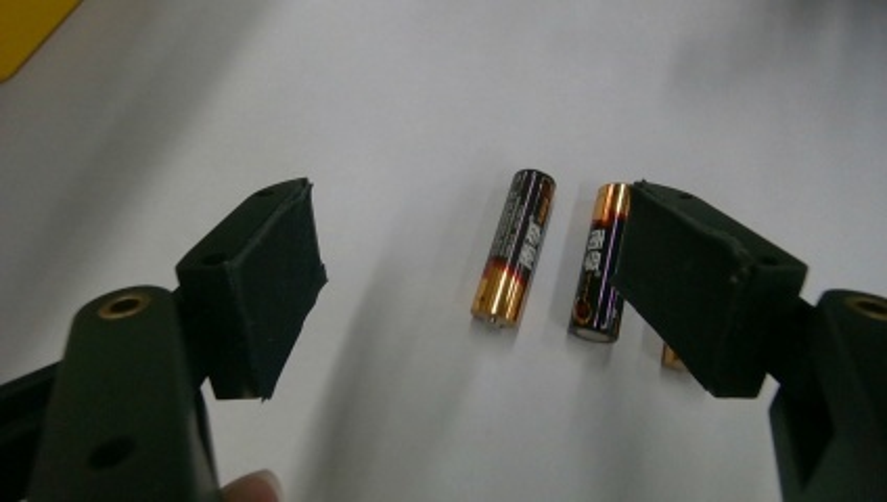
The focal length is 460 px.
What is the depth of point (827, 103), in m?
0.176
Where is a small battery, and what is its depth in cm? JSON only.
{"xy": [503, 287], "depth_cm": 13.2}
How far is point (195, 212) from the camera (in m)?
0.146
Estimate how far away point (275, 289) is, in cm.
8.5
